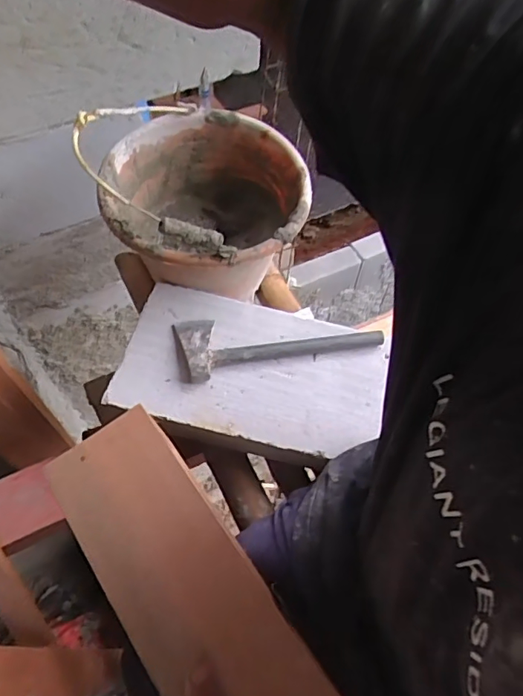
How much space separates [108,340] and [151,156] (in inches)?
24.91

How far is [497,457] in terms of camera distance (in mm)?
244

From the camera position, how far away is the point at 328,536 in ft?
1.787

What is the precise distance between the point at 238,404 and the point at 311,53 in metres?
0.479

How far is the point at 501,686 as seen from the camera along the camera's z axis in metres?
0.231

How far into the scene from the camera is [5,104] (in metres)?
0.735

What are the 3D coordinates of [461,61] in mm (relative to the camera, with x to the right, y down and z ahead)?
(84, -120, 210)

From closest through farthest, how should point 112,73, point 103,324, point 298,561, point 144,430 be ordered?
point 144,430 → point 298,561 → point 112,73 → point 103,324

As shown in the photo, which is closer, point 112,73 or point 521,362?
point 521,362

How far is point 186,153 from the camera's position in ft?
2.537

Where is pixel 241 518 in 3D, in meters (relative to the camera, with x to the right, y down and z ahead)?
(-0.027, 0.229, 0.674)

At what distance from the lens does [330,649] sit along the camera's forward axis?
0.498 meters

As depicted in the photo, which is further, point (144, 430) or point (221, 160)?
point (221, 160)

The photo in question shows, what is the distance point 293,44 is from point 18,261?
0.868m

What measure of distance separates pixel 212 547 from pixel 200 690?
10.4cm

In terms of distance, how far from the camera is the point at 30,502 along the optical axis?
28.19 inches

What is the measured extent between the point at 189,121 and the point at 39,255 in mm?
435

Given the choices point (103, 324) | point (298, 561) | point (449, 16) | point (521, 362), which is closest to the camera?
point (449, 16)

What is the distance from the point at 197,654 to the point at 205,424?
0.934 ft

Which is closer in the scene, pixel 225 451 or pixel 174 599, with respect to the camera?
pixel 174 599

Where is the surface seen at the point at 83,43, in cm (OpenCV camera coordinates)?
(-25.1, -42.9, 70.7)

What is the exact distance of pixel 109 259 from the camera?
1053 millimetres

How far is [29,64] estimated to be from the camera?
2.314ft
